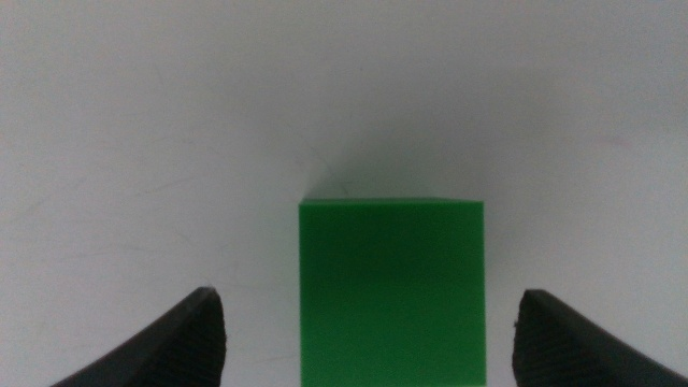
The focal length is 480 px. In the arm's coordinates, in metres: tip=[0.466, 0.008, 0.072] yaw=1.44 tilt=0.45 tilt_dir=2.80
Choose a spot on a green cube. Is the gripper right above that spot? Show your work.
Green cube: at (391, 290)
Spot straight below the gripper: (363, 322)
Error right in the image ≈ 0.007 m
Error up in the image ≈ 0.008 m
Image right, in the arm's axes = (cos(yaw), sin(yaw)) = (cos(1.44), sin(1.44)) = (0.130, 0.991)
Image up, in the arm's axes = (-sin(yaw), cos(yaw)) = (-0.991, 0.130)
Move = error right × image right + error up × image up = 0.007 × (0.130, 0.991) + 0.008 × (-0.991, 0.130) = (-0.007, 0.008) m
Target = tip + move = (0.466, 0.008) + (-0.007, 0.008) = (0.459, 0.016) m
Distance to move = √((-0.007)² + 0.008²) = 0.011 m
Lined up (within 0.02 m)? 0.011 < 0.02, so yes
